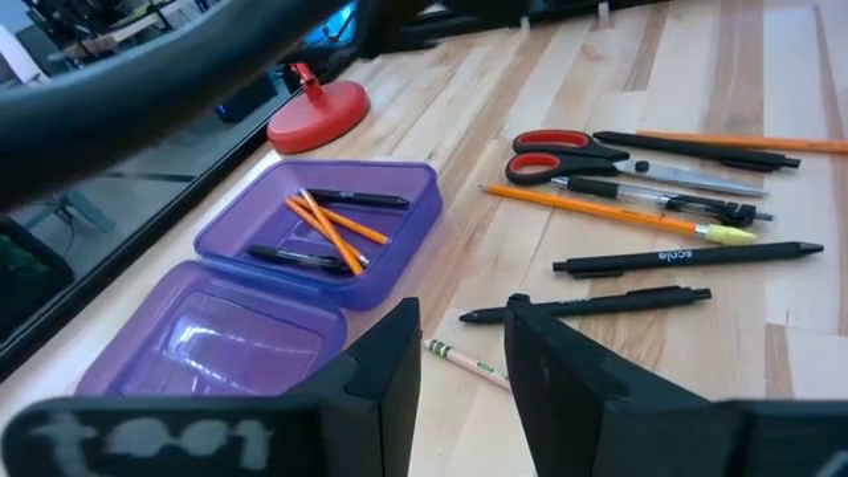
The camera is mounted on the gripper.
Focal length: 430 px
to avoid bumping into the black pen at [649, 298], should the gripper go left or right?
Left.
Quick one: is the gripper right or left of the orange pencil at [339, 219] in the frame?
Right.
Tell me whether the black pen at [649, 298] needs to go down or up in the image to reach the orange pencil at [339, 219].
Up.
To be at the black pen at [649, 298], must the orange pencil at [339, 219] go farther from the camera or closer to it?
Closer.
